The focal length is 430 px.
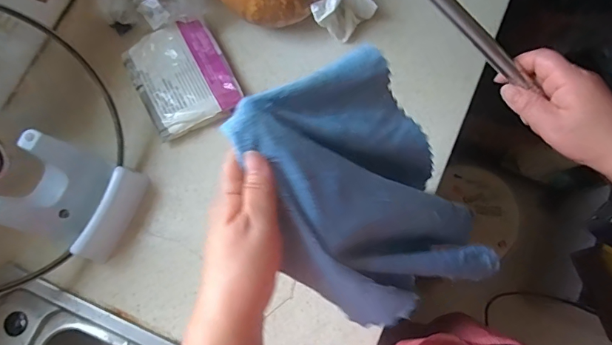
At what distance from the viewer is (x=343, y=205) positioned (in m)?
0.337

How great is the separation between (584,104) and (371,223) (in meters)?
0.195

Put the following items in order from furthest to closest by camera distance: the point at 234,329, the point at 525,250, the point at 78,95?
the point at 525,250
the point at 78,95
the point at 234,329

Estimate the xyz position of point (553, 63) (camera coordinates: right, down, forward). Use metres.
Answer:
(0.205, -0.091, 0.358)

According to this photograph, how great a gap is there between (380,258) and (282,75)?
379mm

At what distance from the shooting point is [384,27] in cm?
65.4

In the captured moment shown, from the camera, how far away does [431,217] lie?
414 mm

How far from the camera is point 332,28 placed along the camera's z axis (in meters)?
0.626

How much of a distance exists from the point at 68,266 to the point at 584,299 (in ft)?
3.463

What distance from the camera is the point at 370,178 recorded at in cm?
37.3

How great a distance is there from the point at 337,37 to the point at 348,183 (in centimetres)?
35.6

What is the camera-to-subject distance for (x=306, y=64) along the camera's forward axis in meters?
0.646

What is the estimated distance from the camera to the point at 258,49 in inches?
25.92

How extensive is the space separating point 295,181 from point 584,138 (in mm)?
236

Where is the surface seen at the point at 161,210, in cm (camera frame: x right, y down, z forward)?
(-20.1, 5.3, 60.7)

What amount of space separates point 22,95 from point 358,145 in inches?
18.81

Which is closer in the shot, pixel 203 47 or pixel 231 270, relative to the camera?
pixel 231 270

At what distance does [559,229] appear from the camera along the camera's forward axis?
118.2 cm

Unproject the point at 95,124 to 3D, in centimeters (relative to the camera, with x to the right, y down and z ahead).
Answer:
(-30.9, -7.0, 64.2)

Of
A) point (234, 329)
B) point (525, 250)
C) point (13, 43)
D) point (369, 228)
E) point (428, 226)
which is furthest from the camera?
point (525, 250)

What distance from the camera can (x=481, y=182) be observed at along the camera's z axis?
3.631ft

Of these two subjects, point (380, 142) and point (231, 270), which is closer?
point (231, 270)

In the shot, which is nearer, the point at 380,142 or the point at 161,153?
the point at 380,142
